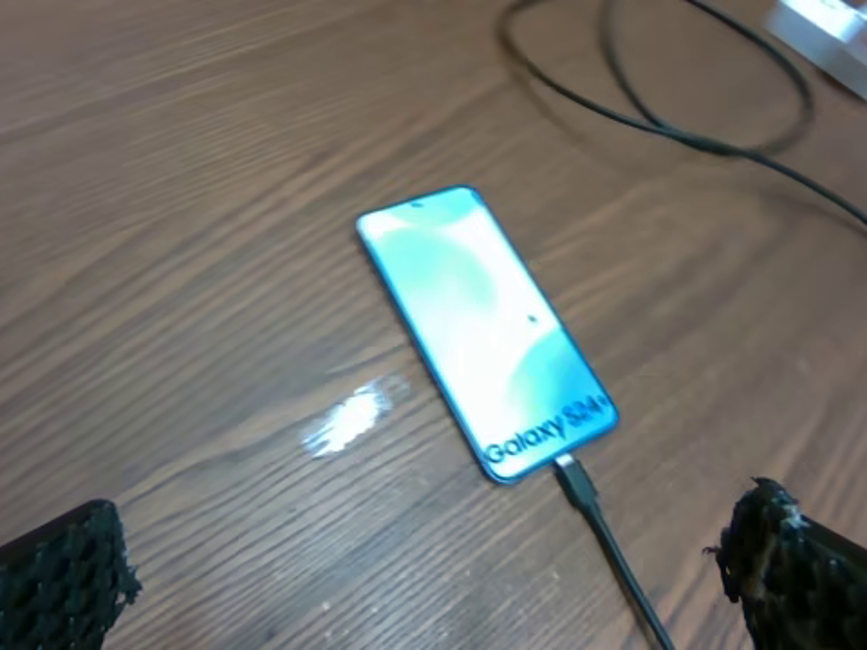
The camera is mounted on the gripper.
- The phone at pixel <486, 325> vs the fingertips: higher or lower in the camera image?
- The phone at pixel <486, 325> is higher in the camera image.
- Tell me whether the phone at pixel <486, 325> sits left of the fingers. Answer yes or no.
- No
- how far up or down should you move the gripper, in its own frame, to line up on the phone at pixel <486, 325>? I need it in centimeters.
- Move the gripper 5.8 cm down.
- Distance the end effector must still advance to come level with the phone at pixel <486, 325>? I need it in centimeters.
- Around 19.5 cm forward.
